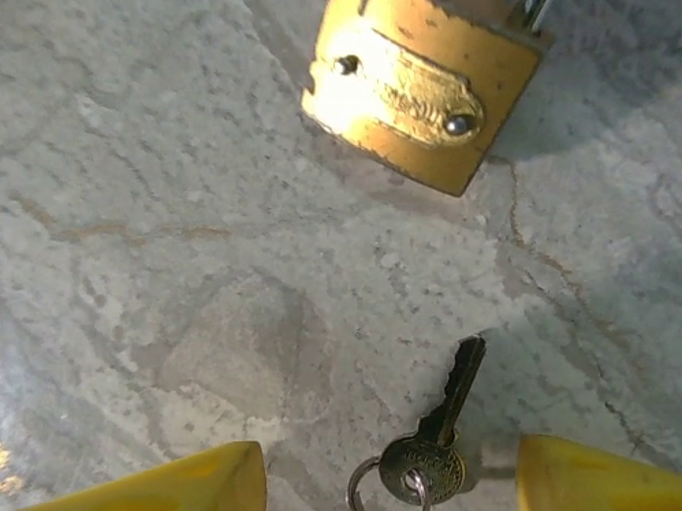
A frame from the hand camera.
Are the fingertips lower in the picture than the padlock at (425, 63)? yes
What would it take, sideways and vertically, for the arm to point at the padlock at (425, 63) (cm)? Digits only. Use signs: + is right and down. (0.4, -6.6)
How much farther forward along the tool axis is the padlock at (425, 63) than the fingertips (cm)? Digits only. 0.5
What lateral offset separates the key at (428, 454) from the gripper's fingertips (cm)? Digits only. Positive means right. 0.7
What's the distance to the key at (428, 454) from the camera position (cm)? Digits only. 9.6
